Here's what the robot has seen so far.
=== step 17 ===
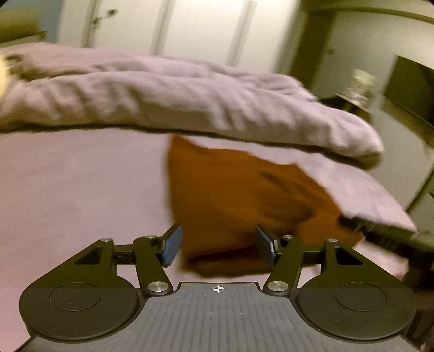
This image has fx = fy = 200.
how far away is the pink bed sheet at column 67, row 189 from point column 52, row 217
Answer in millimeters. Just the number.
62
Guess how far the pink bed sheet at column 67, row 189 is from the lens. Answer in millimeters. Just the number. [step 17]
256
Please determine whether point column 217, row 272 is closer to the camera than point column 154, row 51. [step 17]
yes
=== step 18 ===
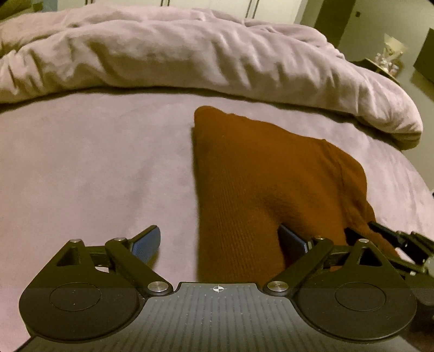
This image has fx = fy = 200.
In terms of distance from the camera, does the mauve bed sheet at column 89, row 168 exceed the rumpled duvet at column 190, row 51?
no
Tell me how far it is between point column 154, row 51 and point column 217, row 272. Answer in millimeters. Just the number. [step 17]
2146
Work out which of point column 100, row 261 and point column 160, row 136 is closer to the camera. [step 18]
point column 100, row 261
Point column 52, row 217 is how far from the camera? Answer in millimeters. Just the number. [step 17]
207
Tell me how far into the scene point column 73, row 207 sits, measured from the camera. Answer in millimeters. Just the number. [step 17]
234
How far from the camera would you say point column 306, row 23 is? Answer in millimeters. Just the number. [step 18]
2594
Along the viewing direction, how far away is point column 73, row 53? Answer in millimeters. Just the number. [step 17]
527
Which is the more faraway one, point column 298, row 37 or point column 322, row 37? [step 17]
point column 298, row 37
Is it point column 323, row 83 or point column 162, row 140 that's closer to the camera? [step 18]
point column 162, row 140
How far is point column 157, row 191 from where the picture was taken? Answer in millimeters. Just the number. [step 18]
199
